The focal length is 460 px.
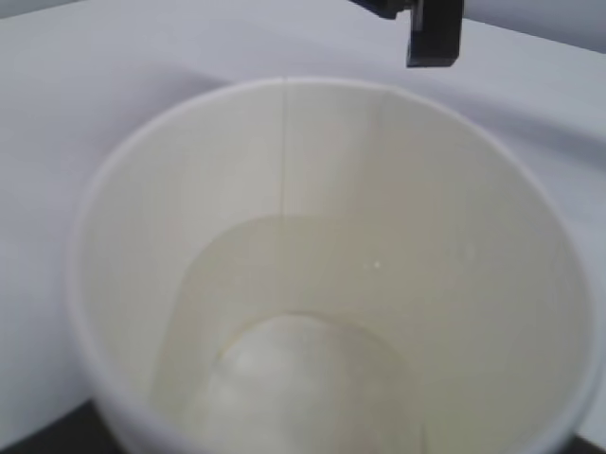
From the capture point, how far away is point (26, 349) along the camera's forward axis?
0.152 metres

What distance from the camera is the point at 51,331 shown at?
158 millimetres

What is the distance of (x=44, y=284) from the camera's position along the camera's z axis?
17.4 centimetres

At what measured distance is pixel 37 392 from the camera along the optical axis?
141 mm

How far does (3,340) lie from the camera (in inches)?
6.04
